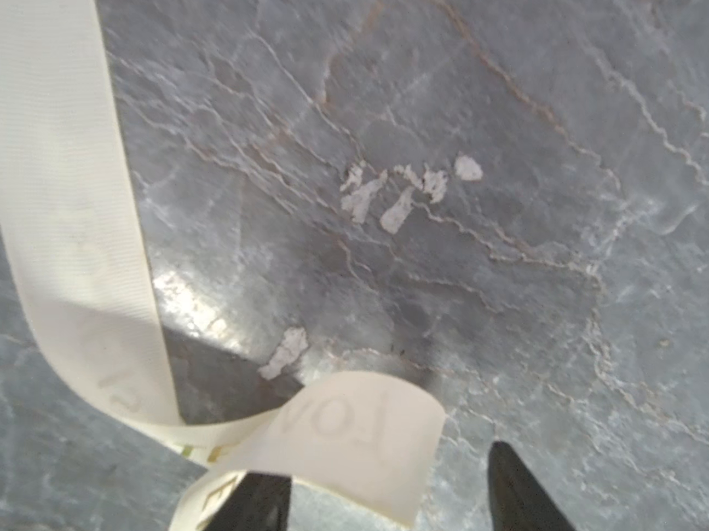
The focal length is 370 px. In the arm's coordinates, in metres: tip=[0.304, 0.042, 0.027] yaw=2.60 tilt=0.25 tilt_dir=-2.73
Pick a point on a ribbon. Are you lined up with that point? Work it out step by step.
Ribbon: at (53, 162)
Going straight down, the gripper lands at: (369, 418)
Offset right in the image ≈ -0.072 m
Offset up in the image ≈ 0.071 m
Image right, in the arm's axes = (cos(yaw), sin(yaw)) = (cos(2.60), sin(2.60)) = (-0.857, 0.516)
Image up, in the arm's axes = (-sin(yaw), cos(yaw)) = (-0.516, -0.857)
Move = offset right × image right + offset up × image up = -0.072 × (-0.857, 0.516) + 0.071 × (-0.516, -0.857) = (0.025, -0.098) m
New position = tip + move = (0.304, 0.042) + (0.025, -0.098) = (0.329, -0.056) m
Distance to move = √(0.025² + (-0.098)²) = 0.101 m
Lined up (within 0.02 m)? 0.101 ≥ 0.02, so no
